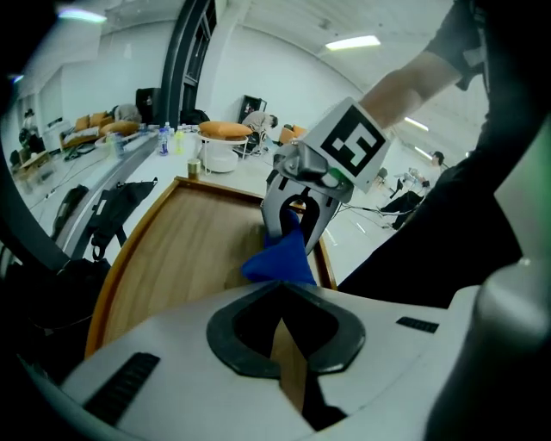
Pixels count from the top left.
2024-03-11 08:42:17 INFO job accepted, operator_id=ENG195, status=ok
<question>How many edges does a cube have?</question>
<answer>A cube has 12 edges.</answer>
<question>What is the true 3D distance from the spot at [321, 239] to the cloth at [280, 257]? Tell me briefly.</question>
<answer>approx 12.5 centimeters</answer>
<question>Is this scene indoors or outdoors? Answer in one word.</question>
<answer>Indoors</answer>
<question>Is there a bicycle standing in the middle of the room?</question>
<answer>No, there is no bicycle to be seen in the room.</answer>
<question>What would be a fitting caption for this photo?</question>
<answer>A gripper with a square black-and-white marker holds something blue in a bright indoor room.</answer>
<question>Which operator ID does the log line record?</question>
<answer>The log line records the operator ID ENG195.</answer>
<question>i need the depth for the spot at [269, 101]
Tell me briefly.</question>
<answer>That's 240.1 centimeters.</answer>
